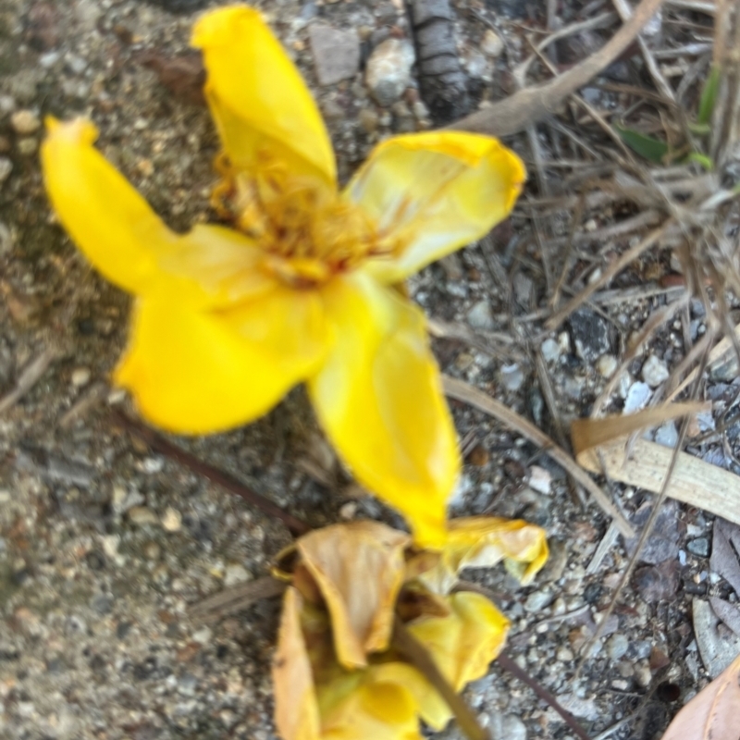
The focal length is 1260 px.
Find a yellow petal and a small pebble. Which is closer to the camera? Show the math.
Yellow petal: at (388, 402), depth ≈ 22.7 cm
Small pebble: at (389, 70), depth ≈ 25.9 cm
Compare the depths: 22.7 < 25.9
Closer: yellow petal
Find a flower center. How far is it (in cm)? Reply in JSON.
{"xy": [297, 221], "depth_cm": 22.9}
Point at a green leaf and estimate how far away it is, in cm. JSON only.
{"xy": [709, 95], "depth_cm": 25.3}
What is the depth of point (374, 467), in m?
0.220
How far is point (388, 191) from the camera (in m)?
0.235
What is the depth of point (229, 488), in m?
0.259
